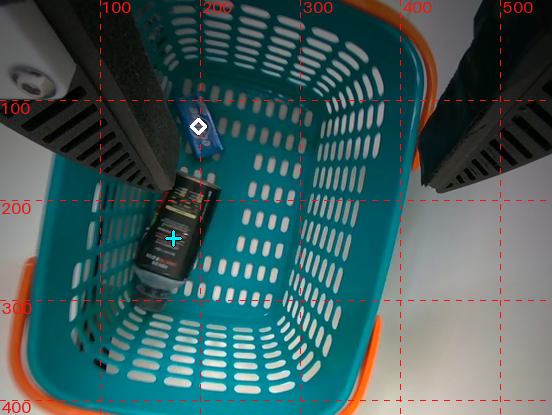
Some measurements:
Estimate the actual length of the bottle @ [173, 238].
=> 6.5 inches
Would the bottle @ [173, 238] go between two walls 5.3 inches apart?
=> yes
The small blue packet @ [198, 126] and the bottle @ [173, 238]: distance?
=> 5.5 inches
